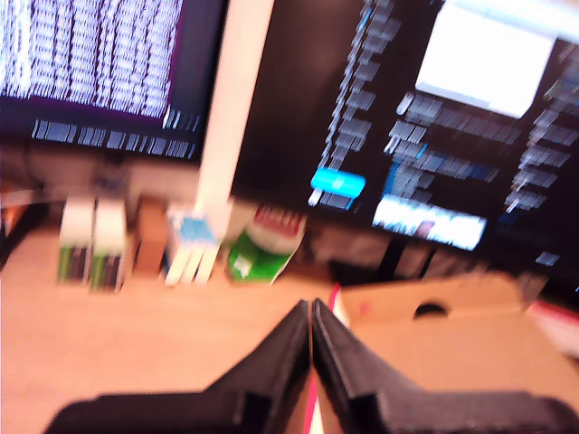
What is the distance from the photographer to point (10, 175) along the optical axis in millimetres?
553

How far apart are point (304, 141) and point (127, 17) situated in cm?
24.1

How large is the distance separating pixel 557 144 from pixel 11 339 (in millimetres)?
642

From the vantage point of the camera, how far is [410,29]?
481mm

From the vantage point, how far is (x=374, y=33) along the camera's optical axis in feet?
1.580

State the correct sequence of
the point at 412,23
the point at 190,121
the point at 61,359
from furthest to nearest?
the point at 190,121, the point at 412,23, the point at 61,359

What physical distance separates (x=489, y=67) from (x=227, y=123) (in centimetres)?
34.3

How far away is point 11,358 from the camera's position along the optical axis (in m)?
0.342

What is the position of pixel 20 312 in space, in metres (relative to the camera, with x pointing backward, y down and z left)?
(-0.396, 0.084, 0.269)

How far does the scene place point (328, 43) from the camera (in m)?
0.484

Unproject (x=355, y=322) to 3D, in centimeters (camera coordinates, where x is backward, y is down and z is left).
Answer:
(-51.5, 12.2, -6.9)

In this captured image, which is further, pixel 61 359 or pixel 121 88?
pixel 121 88

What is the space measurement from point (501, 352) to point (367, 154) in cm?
27.1

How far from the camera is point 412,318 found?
0.497 m

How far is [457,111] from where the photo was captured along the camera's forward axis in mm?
512

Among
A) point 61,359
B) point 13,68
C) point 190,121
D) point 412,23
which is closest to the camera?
point 61,359

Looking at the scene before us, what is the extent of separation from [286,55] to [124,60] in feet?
0.609

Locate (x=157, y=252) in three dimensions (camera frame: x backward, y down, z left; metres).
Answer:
(-0.509, 0.034, 0.176)

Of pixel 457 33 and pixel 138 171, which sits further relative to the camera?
pixel 138 171

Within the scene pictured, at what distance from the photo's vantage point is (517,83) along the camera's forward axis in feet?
1.656

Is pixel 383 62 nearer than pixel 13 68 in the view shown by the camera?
No

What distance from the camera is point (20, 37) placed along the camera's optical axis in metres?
0.412

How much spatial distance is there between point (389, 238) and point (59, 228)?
0.455 m
